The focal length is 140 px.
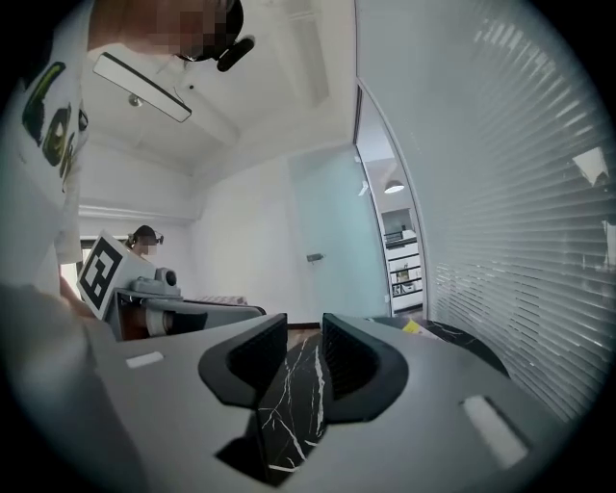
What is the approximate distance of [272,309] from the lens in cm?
190.7

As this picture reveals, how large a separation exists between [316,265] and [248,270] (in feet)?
3.207

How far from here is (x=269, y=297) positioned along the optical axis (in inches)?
75.08

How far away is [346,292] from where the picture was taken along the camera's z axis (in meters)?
1.677

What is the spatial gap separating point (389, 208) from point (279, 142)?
9.229 feet

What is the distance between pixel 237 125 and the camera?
1.951 m

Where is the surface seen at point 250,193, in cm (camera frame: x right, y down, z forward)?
(-81.5, -72.1, 195.3)

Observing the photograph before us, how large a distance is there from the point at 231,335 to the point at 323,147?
210.7 cm

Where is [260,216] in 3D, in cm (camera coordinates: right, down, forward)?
(-64.1, -36.8, 191.0)

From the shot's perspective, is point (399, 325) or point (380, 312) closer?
point (399, 325)

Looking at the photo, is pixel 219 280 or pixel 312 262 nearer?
pixel 312 262

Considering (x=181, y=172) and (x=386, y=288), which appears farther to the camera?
(x=181, y=172)

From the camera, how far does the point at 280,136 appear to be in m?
1.877

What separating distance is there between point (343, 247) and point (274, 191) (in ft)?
3.782

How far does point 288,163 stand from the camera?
181.0 centimetres

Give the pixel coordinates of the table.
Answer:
[288, 405]

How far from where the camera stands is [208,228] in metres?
2.166

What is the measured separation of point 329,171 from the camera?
1.689m
